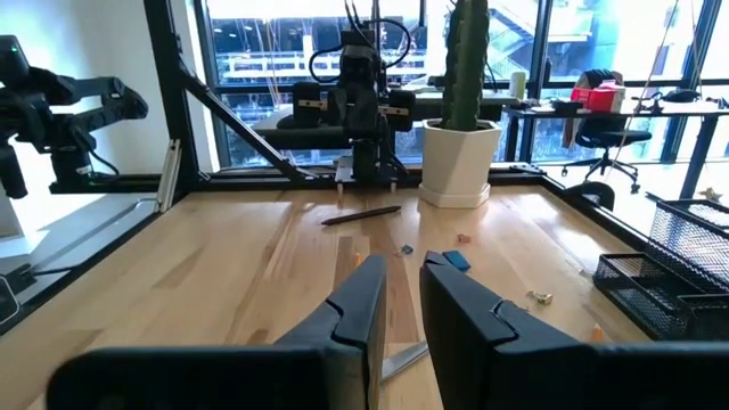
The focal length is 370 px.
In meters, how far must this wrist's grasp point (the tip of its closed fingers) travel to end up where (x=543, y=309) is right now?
0.36

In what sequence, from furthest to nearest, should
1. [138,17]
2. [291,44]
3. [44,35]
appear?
1. [291,44]
2. [138,17]
3. [44,35]

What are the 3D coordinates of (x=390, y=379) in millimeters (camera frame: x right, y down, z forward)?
(14, 146, 314)

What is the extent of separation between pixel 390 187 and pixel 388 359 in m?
0.50

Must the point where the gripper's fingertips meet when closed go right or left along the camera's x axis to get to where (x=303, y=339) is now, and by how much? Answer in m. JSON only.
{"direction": "left", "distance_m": 0.022}

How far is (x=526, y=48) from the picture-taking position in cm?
354.2

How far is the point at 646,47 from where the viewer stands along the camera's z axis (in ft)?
11.50

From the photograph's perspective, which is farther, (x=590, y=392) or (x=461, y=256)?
(x=461, y=256)

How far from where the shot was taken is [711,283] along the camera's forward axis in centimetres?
38.3

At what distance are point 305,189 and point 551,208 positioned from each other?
48.7 centimetres

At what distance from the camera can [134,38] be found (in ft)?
9.13

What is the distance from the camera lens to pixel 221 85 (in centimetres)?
359.0

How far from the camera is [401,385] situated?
1.014 feet

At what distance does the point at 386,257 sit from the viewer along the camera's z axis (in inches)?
20.31

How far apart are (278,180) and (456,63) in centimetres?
42.5

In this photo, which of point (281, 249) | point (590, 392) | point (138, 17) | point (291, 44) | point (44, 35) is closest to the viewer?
point (590, 392)

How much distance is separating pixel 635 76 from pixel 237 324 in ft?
14.57

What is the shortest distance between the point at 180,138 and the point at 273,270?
1.421 feet

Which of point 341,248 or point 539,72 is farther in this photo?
point 539,72

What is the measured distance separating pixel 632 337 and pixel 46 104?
39.82 inches

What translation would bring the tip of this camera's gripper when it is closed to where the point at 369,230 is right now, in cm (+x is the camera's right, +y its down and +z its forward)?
(-1.7, 1.8, 48.8)

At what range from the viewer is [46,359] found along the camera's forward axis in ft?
1.09

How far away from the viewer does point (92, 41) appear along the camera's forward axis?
2.73 metres

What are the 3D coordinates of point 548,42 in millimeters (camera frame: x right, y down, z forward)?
(1684, -1592, 3549)

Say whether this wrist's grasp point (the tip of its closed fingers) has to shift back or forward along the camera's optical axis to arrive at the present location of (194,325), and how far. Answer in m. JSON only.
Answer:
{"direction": "forward", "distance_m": 0.270}

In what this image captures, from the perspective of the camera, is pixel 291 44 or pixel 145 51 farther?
pixel 291 44

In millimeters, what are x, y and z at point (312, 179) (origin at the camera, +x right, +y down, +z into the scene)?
(-129, -61, 793)
